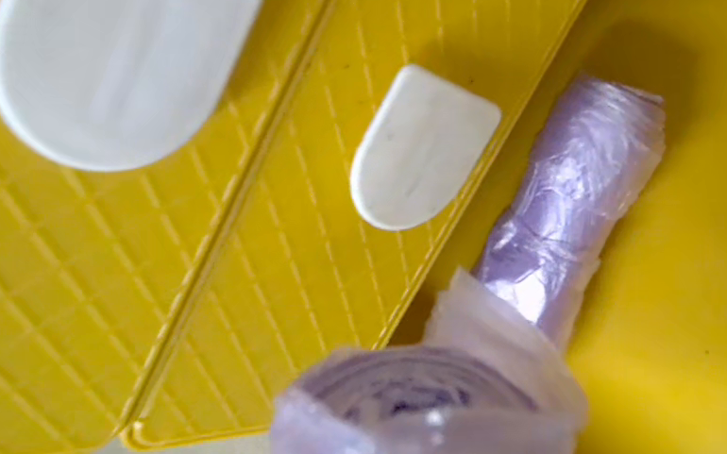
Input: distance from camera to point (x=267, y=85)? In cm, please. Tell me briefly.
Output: In this image, the depth of point (x=267, y=85) is roughly 12.5cm.
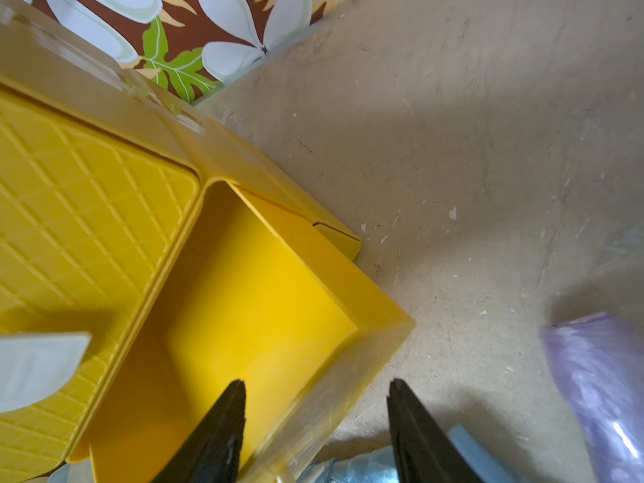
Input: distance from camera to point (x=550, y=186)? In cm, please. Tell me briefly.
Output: In this image, the depth of point (x=550, y=186) is roughly 17.2cm.
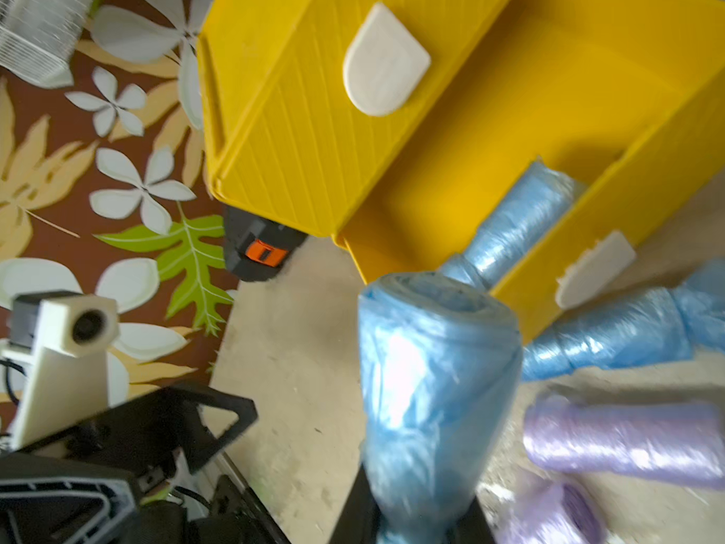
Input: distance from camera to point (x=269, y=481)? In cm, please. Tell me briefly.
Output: In this image, the depth of point (x=269, y=481) is roughly 49.1cm.
